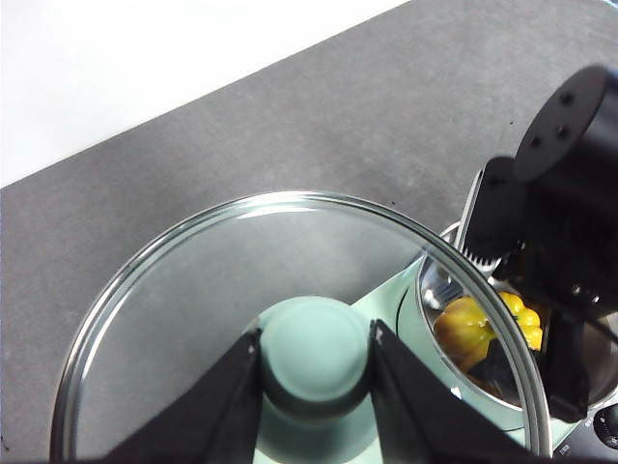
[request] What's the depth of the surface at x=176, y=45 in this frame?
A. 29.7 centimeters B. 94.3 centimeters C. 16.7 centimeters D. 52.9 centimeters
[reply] D
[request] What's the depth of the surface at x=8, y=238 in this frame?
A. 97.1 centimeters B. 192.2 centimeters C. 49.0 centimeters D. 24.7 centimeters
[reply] C
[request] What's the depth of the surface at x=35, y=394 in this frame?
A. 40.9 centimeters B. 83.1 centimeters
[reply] A
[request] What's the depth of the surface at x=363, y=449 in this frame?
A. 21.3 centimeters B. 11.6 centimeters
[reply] B
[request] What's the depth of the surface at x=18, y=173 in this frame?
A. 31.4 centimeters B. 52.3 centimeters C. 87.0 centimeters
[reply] B
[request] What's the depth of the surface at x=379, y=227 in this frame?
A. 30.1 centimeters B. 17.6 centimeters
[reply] B
